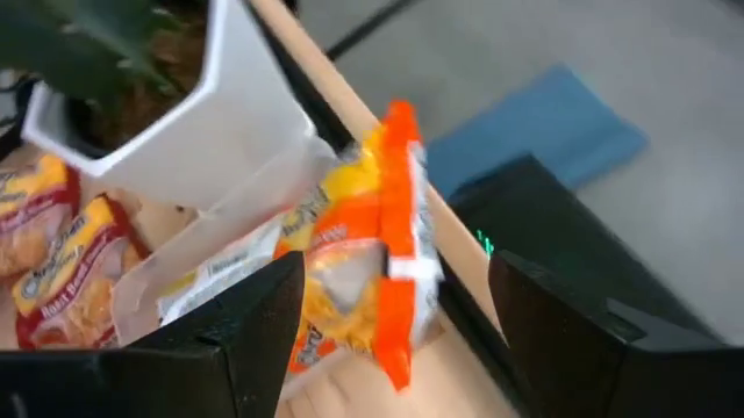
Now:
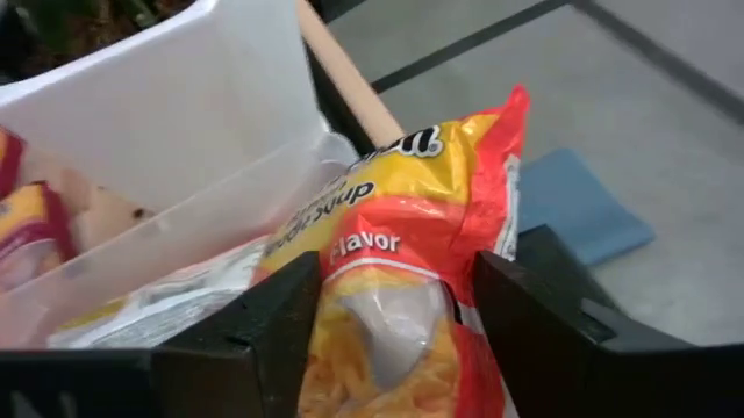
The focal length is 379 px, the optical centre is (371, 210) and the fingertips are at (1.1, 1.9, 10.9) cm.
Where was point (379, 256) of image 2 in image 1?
[334, 242]
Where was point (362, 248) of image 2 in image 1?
[325, 240]
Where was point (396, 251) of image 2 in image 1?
[345, 235]
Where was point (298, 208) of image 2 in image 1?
[301, 196]
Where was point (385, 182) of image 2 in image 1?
[336, 189]
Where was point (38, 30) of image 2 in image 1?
[102, 111]
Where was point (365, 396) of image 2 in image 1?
[336, 319]
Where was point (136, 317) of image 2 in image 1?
[207, 284]
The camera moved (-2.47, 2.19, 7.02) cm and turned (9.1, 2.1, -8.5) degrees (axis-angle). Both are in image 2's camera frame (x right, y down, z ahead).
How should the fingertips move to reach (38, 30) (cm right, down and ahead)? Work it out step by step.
Same point in image 1: (102, 111)
Lens distortion: small
With the camera's turn undone = (102, 111) rotated by (-9.1, -2.1, 8.5) degrees = (104, 133)
Parallax in y = 133 − 30 = 103 px
Pixels from centre = 133 − 210 = -77 px
Depth = (focal length × move down − pixels from centre × move ahead) / parallax = (379 × 2.19 − (-77) × 7.02) / 103 = (830.01 − (-540.54)) / 103 = 1370.55 / 103 = 13.3 cm
Right of the camera = (x − centre x) × depth / focal length = (38 − 371) × 13.3 / 379 = -11.7 cm
Down from the camera = (y − centre y) × depth / focal length = (30 − 210) × 13.3 / 379 = -6.3 cm
Offset = (right, down, depth) − fingertips = (-11.7, -6.3, 13.3) − (1.1, 1.9, 10.9) = (-12.8, -8.2, 2.4) cm
Between the fingers? no
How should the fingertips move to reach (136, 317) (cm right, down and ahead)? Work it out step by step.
Same point in image 1: (207, 284)
Lens distortion: small
With the camera's turn undone = (207, 284) rotated by (-9.1, -2.1, 8.5) degrees = (169, 323)
Parallax in x = 169 − 136 = 33 px
Pixels from centre = 169 − 371 = -202 px
Depth = (focal length × move right − pixels from centre × move ahead) / parallax = (379 × (-2.47) − (-202) × 7.02) / 33 = (-936.13 − (-1418.04)) / 33 = 481.91 / 33 = 14.6 cm
Right of the camera = (x − centre x) × depth / focal length = (136 − 371) × 14.6 / 379 = -9.1 cm
Down from the camera = (y − centre y) × depth / focal length = (317 − 210) × 14.6 / 379 = 4.1 cm
Offset = (right, down, depth) − fingertips = (-9.1, 4.1, 14.6) − (1.1, 1.9, 10.9) = (-10.2, 2.2, 3.7) cm
Between the fingers? no
